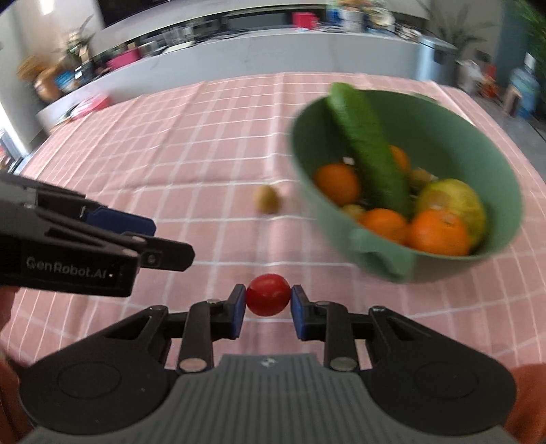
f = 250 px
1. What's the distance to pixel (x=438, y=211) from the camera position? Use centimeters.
That's 13.6 centimeters.
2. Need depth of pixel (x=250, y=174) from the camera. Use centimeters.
About 27.4 centimeters.
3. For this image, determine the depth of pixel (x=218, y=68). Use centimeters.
Somewhere near 142.9 centimeters.
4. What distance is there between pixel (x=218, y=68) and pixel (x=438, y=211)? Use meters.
About 1.723 meters.
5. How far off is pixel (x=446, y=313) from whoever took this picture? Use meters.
It's about 0.159 meters away.
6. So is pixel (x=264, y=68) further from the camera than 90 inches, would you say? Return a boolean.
False
